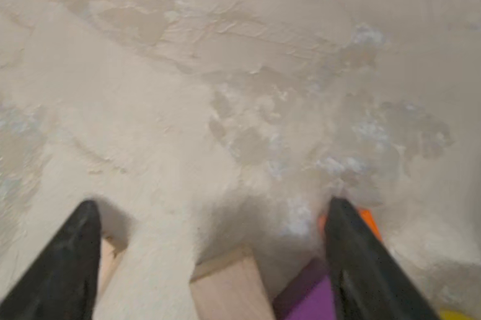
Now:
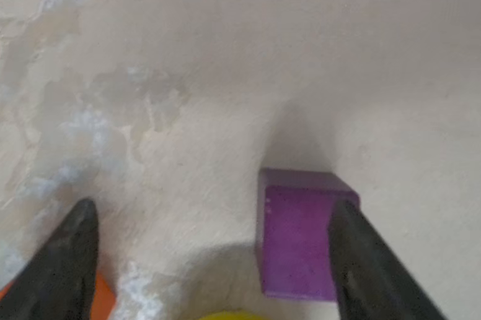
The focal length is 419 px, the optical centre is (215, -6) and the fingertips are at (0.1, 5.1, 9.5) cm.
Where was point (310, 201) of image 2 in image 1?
out of view
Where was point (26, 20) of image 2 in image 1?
[338, 45]
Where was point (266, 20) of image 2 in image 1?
out of view
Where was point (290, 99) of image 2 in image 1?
out of view
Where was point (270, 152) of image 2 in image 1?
out of view
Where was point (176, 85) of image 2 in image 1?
[443, 130]
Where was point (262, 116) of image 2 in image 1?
out of view
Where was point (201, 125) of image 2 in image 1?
[458, 166]
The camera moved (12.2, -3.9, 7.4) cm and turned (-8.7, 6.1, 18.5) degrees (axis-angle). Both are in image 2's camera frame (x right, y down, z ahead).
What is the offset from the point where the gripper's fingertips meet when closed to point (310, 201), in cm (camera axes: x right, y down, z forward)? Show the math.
In image 1: out of view, so can't triangulate
Depth by eye ~ 13.0 cm
Right of the camera ~ 3.0 cm
Down from the camera ~ 6.0 cm
From the fingertips = (right, down, depth) - fingertips = (3.0, 6.0, 13.0) - (0.1, 5.1, 9.5) = (2.9, 0.9, 3.5) cm
Between the fingers? no
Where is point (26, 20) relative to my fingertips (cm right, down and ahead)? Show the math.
In image 1: (338, 45)
Lens distortion: small
Corrected for the turn = (338, 45) rotated by (8.7, -6.1, -18.5) degrees = (291, -52)
Shift in x = 291 - 26 = 265 px
Pixels from centre = 291 - 215 = 76 px
Depth = (focal length * move right - pixels from centre * move ahead) / shift = (419 * 12.2 - 76 * 7.4) / 265 = (5111.8 - 562.4) / 265 = 4549.4 / 265 = 17.2 cm
Right of the camera = (x - centre x) * depth / focal length = (26 - 215) * 17.2 / 419 = -7.8 cm
Down from the camera = (y - centre y) * depth / focal length = (20 - (-6)) * 17.2 / 419 = 1.1 cm
From the fingertips = (right, down, depth) - fingertips = (-7.8, 1.1, 17.2) - (0.1, 5.1, 9.5) = (-7.9, -4.0, 7.7) cm
Between the fingers? no
